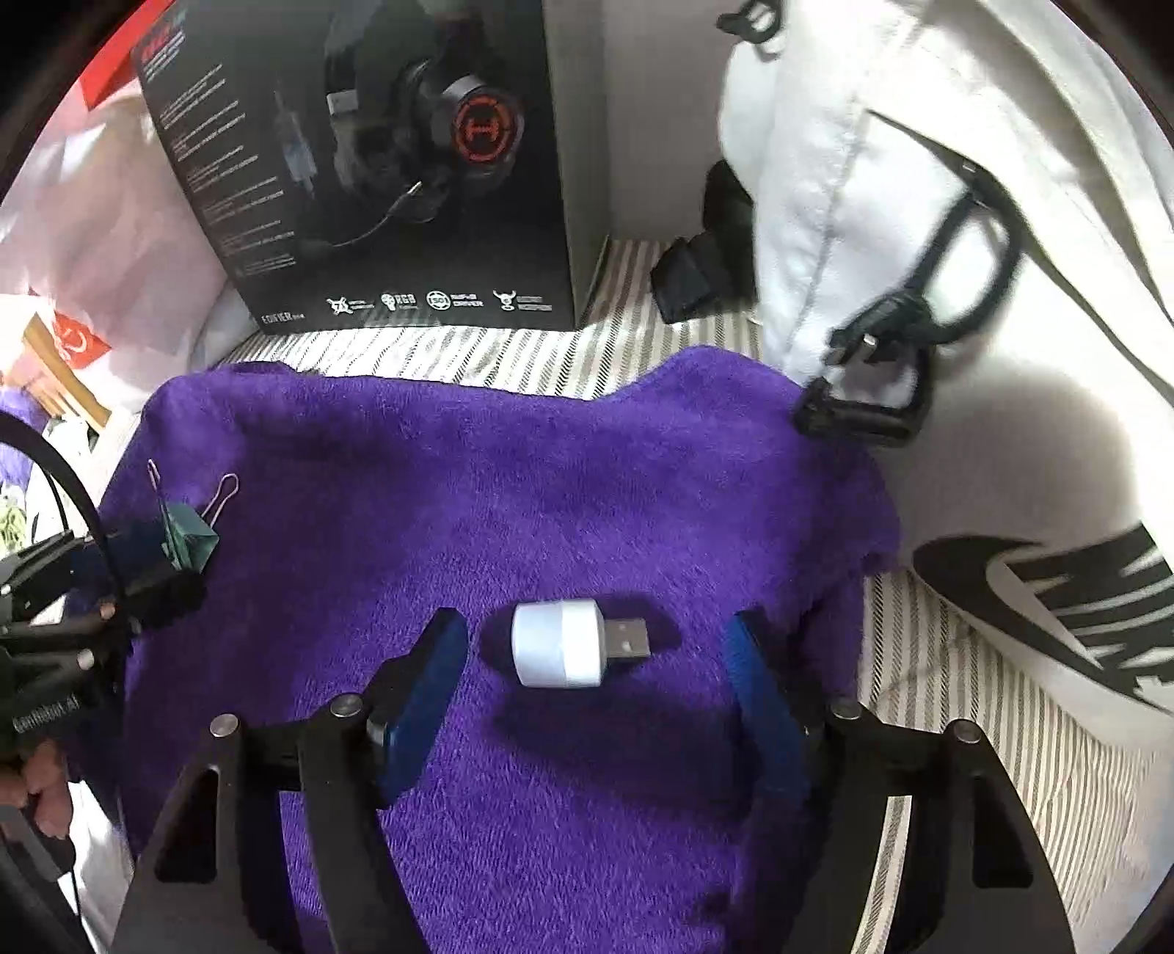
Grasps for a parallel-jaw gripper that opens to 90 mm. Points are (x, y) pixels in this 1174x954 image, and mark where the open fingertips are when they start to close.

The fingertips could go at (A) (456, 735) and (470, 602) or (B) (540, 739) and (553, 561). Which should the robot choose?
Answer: B

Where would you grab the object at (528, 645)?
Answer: [[558, 718], [567, 582]]

